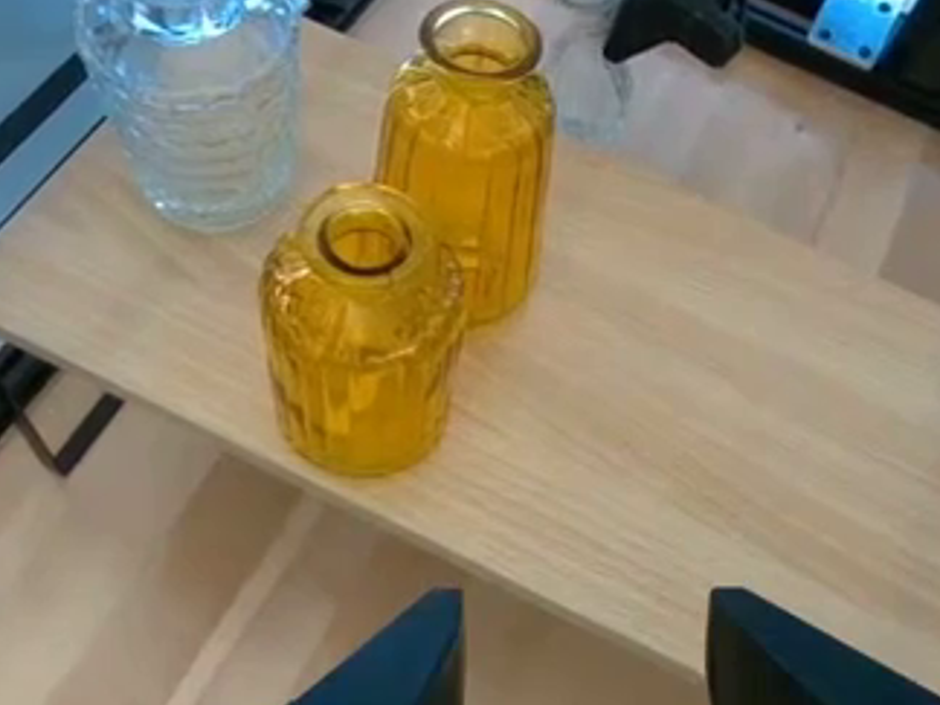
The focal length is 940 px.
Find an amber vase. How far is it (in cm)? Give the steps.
Position in the image: (465, 143)
Opposite edges: (382, 148), (549, 170)
Size in pixels = sqrt((549 - 382)**2 + (170 - 148)**2) = 168 px
Physical size ~ 5.4 cm
Distance = focal length * physical size / size in pixels = 940 * 5.4 / 168 = 30.2 cm
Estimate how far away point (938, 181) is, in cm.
64.4
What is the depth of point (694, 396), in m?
0.36
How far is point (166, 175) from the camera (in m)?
0.34
